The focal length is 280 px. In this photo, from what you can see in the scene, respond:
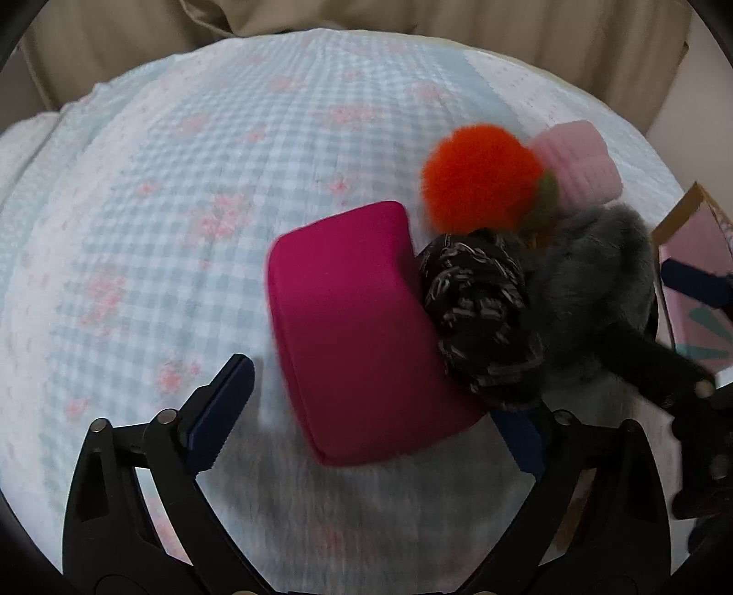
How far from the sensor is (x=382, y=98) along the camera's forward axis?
238 millimetres

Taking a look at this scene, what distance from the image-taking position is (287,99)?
23.0 centimetres

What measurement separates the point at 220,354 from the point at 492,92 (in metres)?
0.416

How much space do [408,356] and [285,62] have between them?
16.63 inches

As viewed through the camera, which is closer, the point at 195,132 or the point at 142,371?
the point at 142,371

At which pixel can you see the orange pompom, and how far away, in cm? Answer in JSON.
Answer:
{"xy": [480, 174], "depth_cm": 11.6}

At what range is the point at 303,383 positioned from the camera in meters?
0.088

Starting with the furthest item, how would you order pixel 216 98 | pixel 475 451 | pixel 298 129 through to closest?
pixel 216 98
pixel 298 129
pixel 475 451

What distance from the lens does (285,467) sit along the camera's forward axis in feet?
0.305

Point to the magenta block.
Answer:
(361, 330)

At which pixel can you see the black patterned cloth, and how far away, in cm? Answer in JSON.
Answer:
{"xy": [476, 296], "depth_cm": 8.2}

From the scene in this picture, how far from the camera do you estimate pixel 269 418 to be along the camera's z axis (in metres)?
0.103

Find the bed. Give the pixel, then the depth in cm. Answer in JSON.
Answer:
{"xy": [183, 191], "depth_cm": 16.2}

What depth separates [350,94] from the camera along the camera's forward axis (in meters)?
0.239

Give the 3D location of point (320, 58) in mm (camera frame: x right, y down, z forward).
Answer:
(-67, -327, 306)

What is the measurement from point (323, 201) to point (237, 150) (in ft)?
0.314

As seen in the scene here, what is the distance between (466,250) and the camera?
0.301 feet

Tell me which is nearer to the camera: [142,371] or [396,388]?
[396,388]

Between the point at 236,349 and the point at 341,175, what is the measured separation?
0.124m

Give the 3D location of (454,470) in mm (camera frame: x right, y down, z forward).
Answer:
(38, 80, 97)

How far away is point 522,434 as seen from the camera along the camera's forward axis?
0.225 feet
